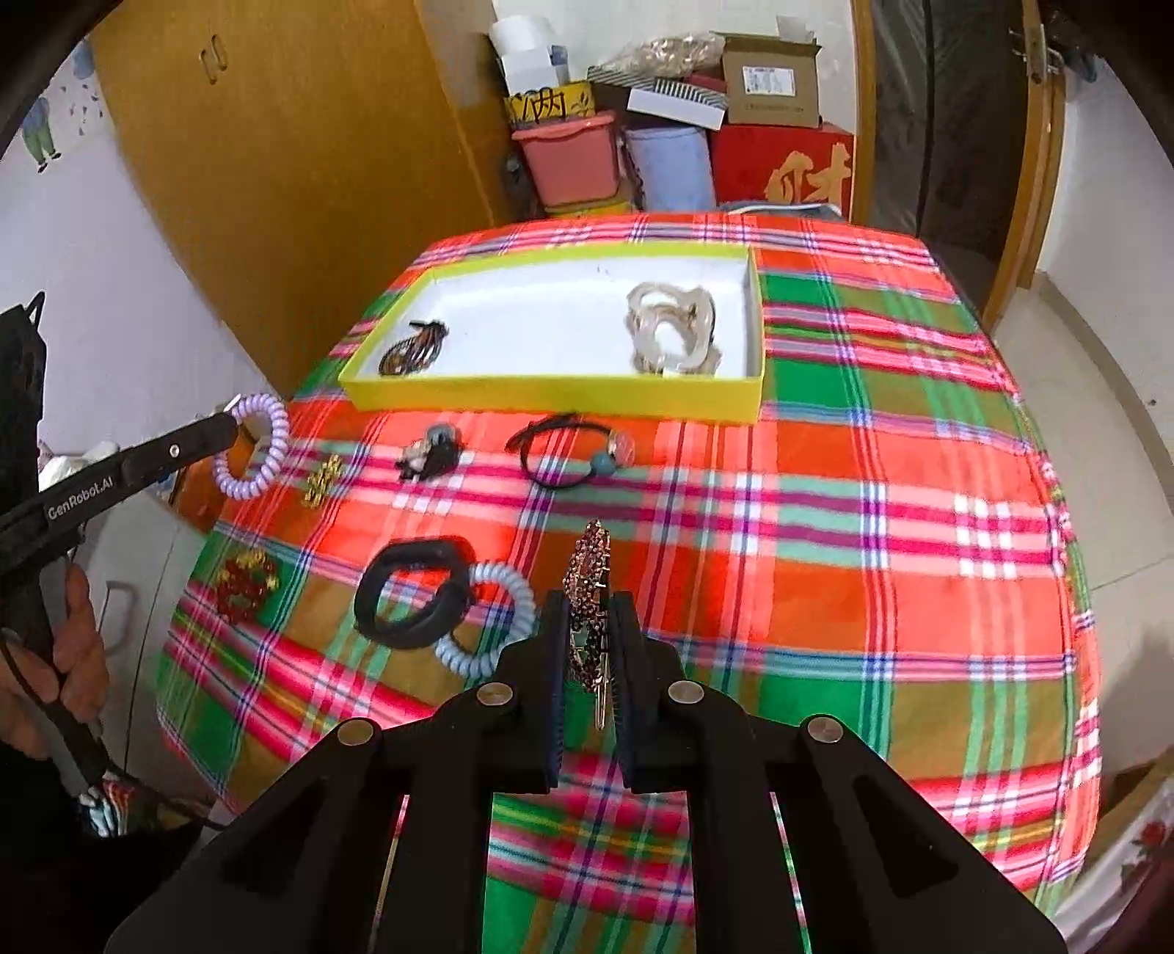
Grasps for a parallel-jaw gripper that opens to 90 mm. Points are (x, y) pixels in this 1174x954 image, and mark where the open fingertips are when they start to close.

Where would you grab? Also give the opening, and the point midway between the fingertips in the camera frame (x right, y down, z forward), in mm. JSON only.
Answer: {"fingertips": [[593, 441], [632, 481]], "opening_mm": 35, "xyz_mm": [15, -16, 228]}

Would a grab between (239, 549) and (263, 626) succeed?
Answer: Yes

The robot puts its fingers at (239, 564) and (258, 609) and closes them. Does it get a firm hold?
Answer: Yes

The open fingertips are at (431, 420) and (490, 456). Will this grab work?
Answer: No

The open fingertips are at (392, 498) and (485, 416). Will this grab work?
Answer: No

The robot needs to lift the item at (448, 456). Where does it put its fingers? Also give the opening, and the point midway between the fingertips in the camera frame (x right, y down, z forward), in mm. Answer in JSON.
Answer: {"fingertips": [[404, 437], [481, 478]], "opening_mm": 75, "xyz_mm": [-85, -22, 257]}

